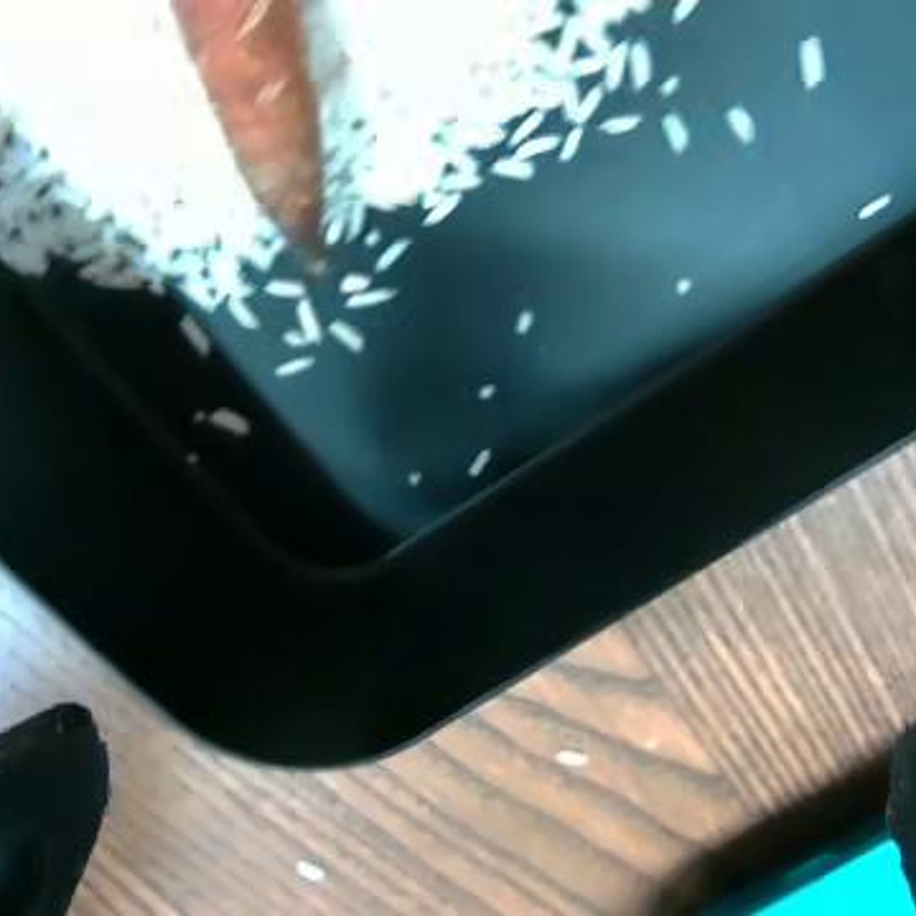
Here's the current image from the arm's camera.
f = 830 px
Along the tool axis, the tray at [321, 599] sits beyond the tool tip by 0.054 m.
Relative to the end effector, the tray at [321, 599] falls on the left.
